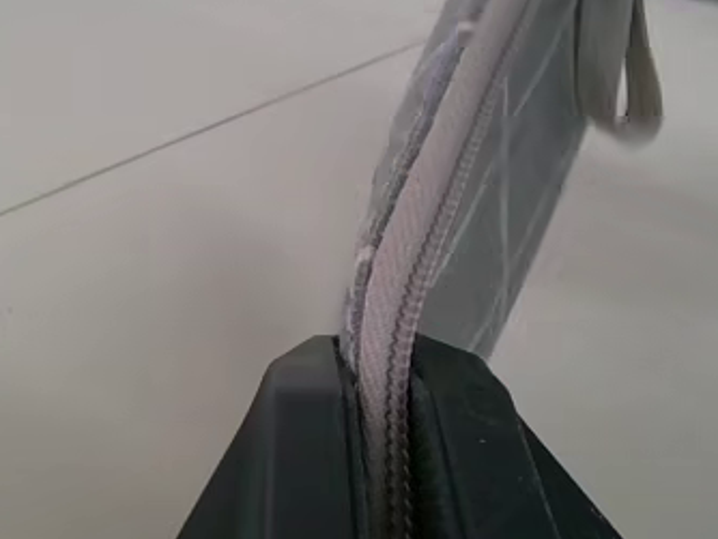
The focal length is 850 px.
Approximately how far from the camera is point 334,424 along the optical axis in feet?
0.227

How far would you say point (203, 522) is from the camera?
6.6cm

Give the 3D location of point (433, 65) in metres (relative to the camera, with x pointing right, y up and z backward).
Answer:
(0.009, 0.025, -0.104)

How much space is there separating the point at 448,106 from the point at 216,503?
0.047 m

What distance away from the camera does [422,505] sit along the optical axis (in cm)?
7.0

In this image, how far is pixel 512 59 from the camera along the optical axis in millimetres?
96

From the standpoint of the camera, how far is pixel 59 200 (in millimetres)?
279

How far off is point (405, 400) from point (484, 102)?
0.110 feet

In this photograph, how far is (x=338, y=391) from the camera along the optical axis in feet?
0.238

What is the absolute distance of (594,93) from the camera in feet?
0.442

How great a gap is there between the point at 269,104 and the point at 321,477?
30.2 cm

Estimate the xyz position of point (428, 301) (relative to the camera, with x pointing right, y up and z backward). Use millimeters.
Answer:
(7, -3, -83)

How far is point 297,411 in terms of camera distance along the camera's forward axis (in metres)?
0.070

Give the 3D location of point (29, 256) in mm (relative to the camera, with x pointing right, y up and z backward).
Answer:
(-102, 4, -254)

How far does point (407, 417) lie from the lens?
7.6 centimetres
